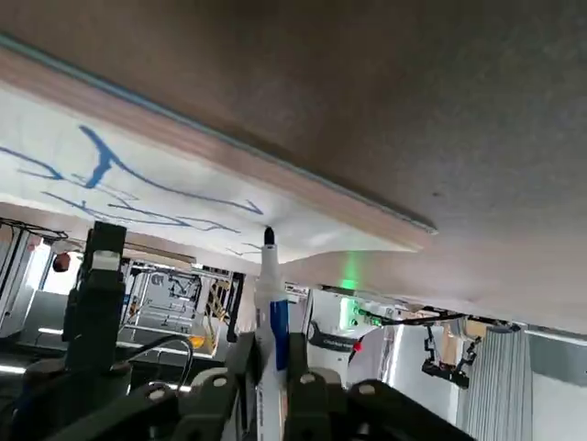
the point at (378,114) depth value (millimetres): 64
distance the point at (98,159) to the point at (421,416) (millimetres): 108
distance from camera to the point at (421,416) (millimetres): 89
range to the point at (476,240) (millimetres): 136
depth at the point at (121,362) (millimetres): 278
